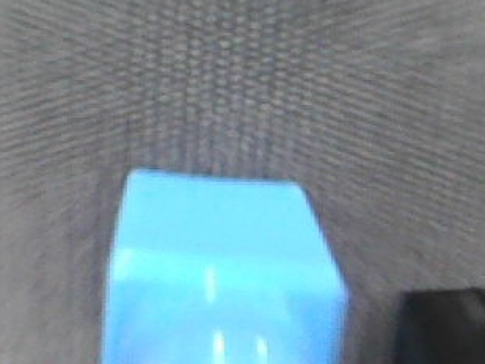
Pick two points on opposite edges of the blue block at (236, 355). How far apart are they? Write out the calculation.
True size ≈ 3.0 cm
Edge pixels: (102, 354), (337, 356)
Size in pixels = √((337 − 102)² + (356 − 354)²) = 235 px
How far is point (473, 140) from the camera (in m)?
0.124
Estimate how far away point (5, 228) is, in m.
0.133
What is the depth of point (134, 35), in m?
0.123
